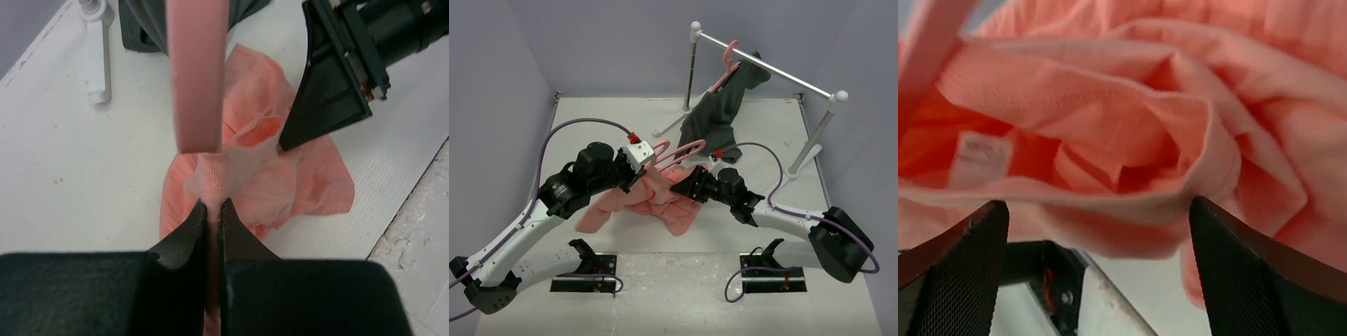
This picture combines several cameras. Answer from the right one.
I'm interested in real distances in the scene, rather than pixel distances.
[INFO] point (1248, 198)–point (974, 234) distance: 10.7 cm.
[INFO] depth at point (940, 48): 15.0 cm.
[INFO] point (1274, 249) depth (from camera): 10.4 cm.
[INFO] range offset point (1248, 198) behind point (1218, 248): 5.2 cm.
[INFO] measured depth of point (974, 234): 11.4 cm.
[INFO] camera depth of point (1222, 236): 11.8 cm.
